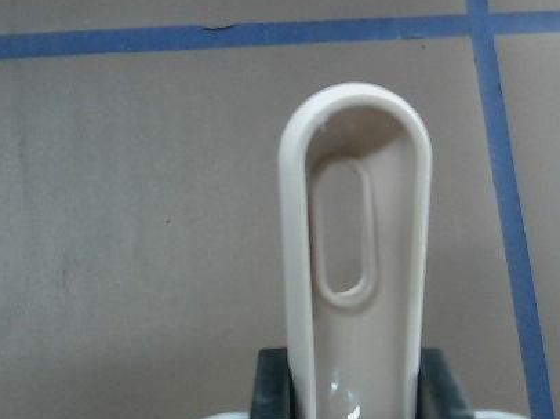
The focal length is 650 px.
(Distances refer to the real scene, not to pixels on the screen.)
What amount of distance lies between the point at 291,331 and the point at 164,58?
155 millimetres

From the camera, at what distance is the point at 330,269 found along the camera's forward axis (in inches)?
9.29

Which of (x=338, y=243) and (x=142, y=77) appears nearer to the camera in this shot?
(x=338, y=243)

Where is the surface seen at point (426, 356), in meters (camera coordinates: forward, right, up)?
(0.149, 0.034, -0.034)

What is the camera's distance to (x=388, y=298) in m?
0.146

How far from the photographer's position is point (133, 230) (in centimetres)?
24.6

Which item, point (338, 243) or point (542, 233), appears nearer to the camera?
point (338, 243)

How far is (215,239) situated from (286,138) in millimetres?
119

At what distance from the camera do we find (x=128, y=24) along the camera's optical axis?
10.26 inches

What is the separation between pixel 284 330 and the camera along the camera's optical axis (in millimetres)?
243

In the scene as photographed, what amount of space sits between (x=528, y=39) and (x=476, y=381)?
0.476 feet

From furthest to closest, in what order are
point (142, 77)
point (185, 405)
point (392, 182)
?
point (142, 77)
point (185, 405)
point (392, 182)

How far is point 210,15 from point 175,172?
0.218 feet

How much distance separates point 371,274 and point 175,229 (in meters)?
0.116

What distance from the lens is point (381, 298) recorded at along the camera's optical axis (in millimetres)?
147

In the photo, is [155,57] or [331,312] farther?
[155,57]

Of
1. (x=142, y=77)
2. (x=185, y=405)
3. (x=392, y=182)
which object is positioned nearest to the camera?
(x=392, y=182)

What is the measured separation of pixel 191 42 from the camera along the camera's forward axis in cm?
26.1

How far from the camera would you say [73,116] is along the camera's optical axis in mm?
252

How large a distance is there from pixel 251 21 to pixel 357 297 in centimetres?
15.3

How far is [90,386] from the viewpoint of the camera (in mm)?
234

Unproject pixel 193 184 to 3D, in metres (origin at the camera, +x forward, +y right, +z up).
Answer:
(0.250, -0.033, 0.010)

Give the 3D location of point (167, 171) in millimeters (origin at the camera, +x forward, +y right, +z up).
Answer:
(251, -43, 15)
